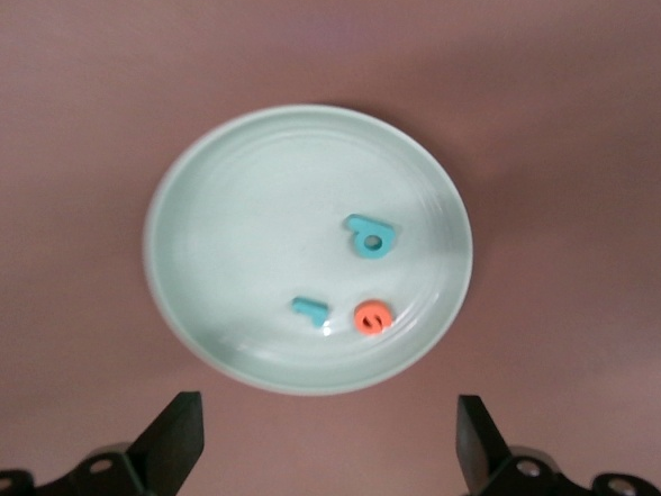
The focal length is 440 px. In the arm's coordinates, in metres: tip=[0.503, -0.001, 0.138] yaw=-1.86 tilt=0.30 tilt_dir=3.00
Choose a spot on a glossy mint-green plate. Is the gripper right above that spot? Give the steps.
Glossy mint-green plate: at (248, 235)
Spot straight below the gripper: (333, 252)
Error right in the image ≈ -0.053 m
Error up in the image ≈ 0.014 m
Image right, in the arm's axes = (cos(yaw), sin(yaw)) = (cos(-1.86), sin(-1.86)) = (-0.285, -0.958)
Image up, in the arm's axes = (-sin(yaw), cos(yaw)) = (0.958, -0.285)
Move = error right × image right + error up × image up = -0.053 × (-0.285, -0.958) + 0.014 × (0.958, -0.285) = (0.029, 0.047) m
Goal = tip + move = (0.503, -0.001) + (0.029, 0.047) = (0.532, 0.046) m
Length of the move = √(0.029² + 0.047²) = 0.055 m
Lined up (within 0.02 m)? 0.055 ≥ 0.02, so no
